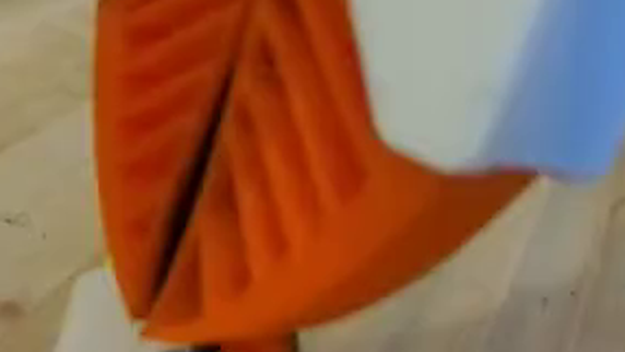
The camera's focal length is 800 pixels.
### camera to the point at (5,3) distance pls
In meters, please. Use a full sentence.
The range from the camera to the point at (5,3) is 0.584 m.

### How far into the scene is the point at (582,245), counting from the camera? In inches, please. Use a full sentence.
The point at (582,245) has a depth from the camera of 19.1 in.

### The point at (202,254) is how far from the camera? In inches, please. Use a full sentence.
The point at (202,254) is at a depth of 5.1 in.

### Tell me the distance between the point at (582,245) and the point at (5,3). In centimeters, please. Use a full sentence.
In the real scene, the point at (582,245) and the point at (5,3) are separated by 43.8 cm, point to point.

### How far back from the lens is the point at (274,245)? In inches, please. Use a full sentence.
The point at (274,245) sits 4.7 in from the camera.

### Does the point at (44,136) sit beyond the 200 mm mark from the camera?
Yes.

